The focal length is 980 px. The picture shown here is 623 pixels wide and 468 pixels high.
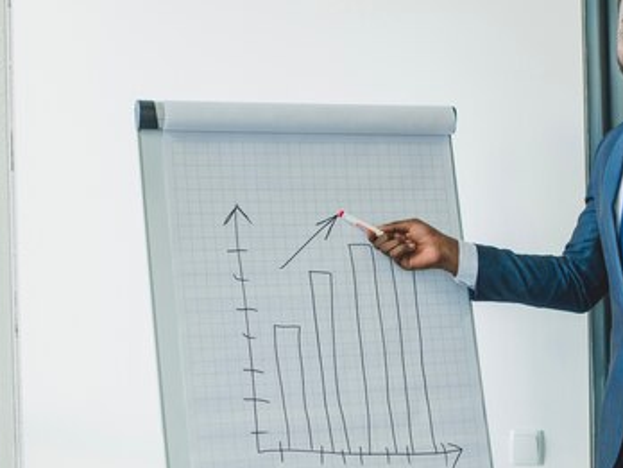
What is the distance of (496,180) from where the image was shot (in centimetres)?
225

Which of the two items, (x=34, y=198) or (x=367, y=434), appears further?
(x=34, y=198)

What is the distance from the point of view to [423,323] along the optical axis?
1754mm

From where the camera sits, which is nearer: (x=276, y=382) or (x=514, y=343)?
(x=276, y=382)

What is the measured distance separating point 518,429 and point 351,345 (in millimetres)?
713

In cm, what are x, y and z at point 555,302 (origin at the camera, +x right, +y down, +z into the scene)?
(50, 14, 197)

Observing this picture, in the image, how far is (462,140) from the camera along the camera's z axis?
2256 mm

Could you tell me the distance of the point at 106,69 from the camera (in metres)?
2.32

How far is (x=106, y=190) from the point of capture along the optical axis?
7.59 ft

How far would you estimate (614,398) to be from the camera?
5.92 ft

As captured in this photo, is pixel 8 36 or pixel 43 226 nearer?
pixel 8 36

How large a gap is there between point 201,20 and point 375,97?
1.45 ft

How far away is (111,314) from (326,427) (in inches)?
32.5

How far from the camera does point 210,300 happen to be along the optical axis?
167 cm

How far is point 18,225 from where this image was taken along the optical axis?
7.61ft

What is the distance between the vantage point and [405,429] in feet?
5.54

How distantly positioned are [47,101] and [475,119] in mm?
992

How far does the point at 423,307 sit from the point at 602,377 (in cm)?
67

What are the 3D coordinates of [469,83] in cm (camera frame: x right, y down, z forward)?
(36, -35, 226)

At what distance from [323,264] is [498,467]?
2.67 feet

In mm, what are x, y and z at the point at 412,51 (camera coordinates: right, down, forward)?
(234, -420, 2275)
